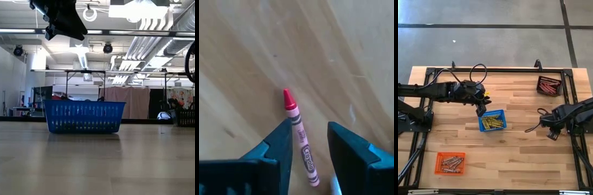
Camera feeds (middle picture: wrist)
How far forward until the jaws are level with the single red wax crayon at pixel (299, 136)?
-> 0.014 metres
